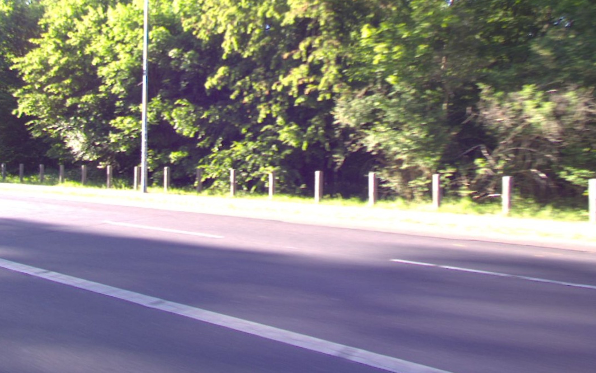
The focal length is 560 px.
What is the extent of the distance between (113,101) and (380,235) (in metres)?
16.3

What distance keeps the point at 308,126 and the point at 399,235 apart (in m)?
8.78

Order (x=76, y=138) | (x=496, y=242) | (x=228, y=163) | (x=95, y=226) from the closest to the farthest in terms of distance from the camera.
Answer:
(x=496, y=242) < (x=95, y=226) < (x=228, y=163) < (x=76, y=138)

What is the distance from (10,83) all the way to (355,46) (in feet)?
71.3

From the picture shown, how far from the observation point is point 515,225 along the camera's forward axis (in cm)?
1175

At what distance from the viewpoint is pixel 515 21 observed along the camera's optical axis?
16.6 m

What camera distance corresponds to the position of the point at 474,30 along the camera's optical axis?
50.8ft

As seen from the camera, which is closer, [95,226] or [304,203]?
[95,226]

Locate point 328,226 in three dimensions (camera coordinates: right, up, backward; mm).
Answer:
(532, -709, -10557)

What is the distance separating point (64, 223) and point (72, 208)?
122 inches

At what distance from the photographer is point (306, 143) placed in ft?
57.9

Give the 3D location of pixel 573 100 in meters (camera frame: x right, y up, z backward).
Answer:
(6.05, 1.87, -13.07)

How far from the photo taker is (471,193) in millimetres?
16001

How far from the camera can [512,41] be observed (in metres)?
18.2

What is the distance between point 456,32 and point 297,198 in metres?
6.66

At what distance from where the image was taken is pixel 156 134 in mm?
22401

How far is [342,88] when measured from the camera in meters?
18.8

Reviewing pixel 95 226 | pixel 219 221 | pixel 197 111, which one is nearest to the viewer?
pixel 95 226

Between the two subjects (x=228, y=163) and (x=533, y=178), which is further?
(x=228, y=163)

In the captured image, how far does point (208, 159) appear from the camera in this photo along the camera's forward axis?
21.1 meters

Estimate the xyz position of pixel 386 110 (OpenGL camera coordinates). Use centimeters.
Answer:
(239, 202, -1550)

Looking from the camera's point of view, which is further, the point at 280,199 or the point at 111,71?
the point at 111,71

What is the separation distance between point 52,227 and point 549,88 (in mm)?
11930
